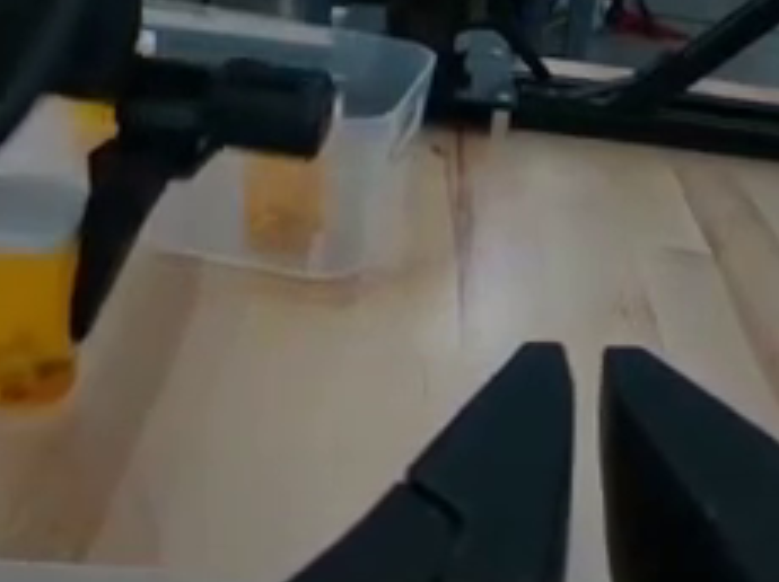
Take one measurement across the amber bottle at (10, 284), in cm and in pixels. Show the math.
Real span ~ 7.8 cm
Edge pixels: (3, 409), (17, 172)
Span in pixels = sqrt((17 - 3)**2 + (409 - 172)**2) = 237 px
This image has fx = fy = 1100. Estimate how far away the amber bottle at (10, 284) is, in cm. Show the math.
Distance from the camera = focal length * real span / span in pixels = 1100 * 7.8 / 237 = 36.2 cm
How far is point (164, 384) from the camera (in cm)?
42.0
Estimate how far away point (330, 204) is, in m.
0.51
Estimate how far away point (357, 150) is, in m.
0.50
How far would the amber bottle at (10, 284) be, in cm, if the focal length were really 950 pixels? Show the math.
Distance from the camera = focal length * real span / span in pixels = 950 * 7.8 / 237 = 31.3 cm
